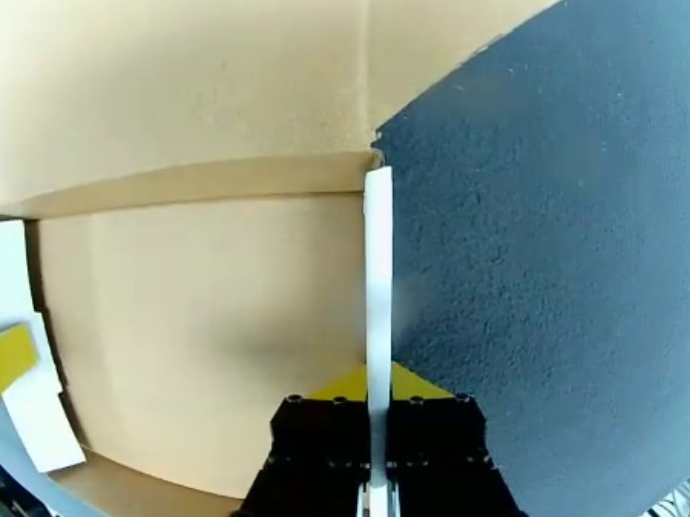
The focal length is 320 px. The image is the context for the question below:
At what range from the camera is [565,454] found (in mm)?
110

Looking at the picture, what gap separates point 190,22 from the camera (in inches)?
3.75

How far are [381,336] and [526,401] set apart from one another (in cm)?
8.5

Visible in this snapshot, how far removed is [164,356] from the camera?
4.25 inches

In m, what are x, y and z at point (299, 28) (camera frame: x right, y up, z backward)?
(-0.019, 0.081, -0.093)

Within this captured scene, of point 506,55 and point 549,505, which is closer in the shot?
point 506,55

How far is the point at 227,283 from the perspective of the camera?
0.10m

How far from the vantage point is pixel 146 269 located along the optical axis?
0.344 feet

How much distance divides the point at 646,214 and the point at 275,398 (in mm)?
174

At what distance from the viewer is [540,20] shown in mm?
90

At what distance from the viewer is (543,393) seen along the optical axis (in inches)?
4.19

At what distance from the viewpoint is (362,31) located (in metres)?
0.09

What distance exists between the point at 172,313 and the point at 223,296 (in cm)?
2.3

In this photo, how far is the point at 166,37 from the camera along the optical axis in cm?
9.7

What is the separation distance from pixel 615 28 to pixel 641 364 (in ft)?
0.57

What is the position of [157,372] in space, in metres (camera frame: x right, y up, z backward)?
(-0.077, -0.045, -0.109)

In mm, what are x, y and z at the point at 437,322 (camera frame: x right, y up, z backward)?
(31, -22, -105)

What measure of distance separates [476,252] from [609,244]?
6.3 cm
